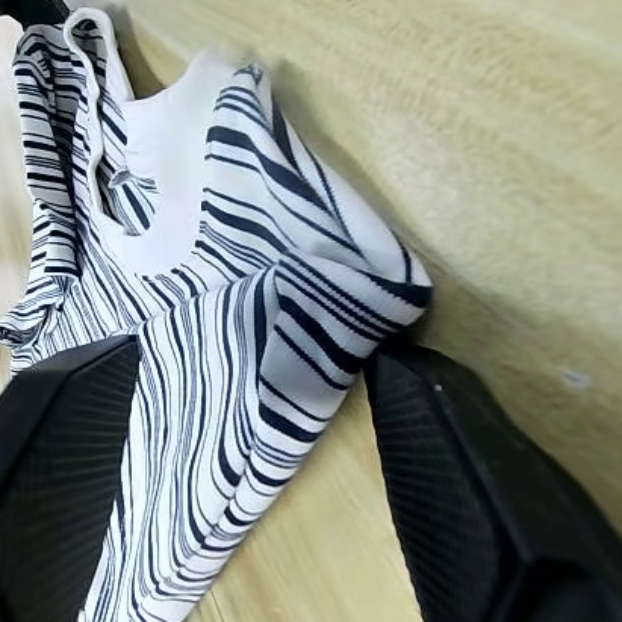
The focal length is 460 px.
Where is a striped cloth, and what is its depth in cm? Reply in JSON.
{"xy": [191, 227], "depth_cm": 14.3}
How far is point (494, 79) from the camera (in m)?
0.07
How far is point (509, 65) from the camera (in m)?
0.07
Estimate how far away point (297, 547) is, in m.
0.12
